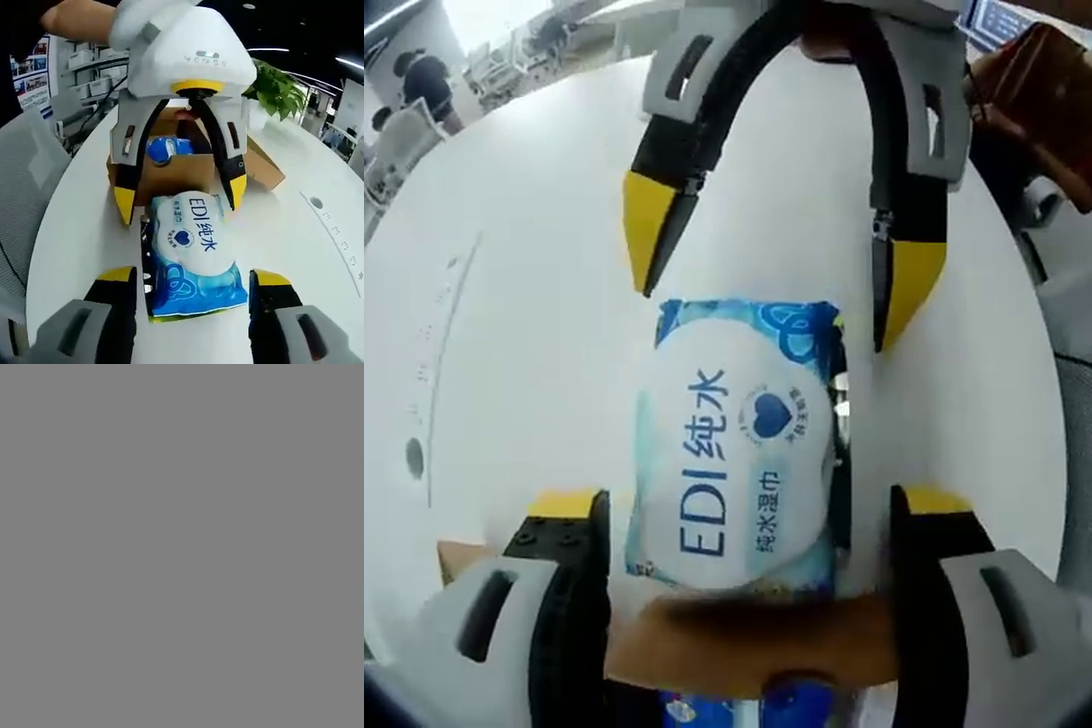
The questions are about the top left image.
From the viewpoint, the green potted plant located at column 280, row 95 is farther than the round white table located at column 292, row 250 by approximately 9.7 inches.
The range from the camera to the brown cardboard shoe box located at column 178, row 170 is 8.9 inches.
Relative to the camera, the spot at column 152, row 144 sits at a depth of 12.6 inches.
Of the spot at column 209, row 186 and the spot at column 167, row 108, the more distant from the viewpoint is the spot at column 167, row 108.
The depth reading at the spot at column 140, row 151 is 5.2 inches.
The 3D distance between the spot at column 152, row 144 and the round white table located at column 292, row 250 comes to 12.8 inches.
